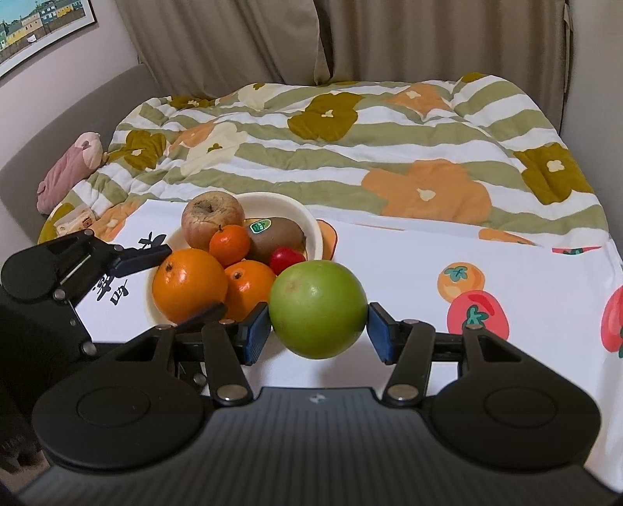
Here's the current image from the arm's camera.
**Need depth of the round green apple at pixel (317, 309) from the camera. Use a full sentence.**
Relative to the camera, the round green apple at pixel (317, 309) sits at a depth of 12.0 cm.

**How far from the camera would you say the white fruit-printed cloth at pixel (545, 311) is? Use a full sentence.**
From the lens, the white fruit-printed cloth at pixel (545, 311) is about 19.9 cm away.

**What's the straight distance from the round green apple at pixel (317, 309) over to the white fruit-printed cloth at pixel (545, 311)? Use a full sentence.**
Taking depth into account, the round green apple at pixel (317, 309) and the white fruit-printed cloth at pixel (545, 311) are 22.8 cm apart.

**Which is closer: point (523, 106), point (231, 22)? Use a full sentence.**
Between point (231, 22) and point (523, 106), the nearer to the camera turns out to be point (523, 106).

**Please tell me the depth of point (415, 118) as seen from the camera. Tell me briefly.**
The camera sees point (415, 118) at a depth of 75.6 cm.

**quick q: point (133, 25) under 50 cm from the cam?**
No

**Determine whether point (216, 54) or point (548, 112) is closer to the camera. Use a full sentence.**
Point (216, 54) and point (548, 112) differ in depth, and the closer of them is point (548, 112).

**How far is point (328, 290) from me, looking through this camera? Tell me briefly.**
Measured from the camera, point (328, 290) is 12.3 cm away.

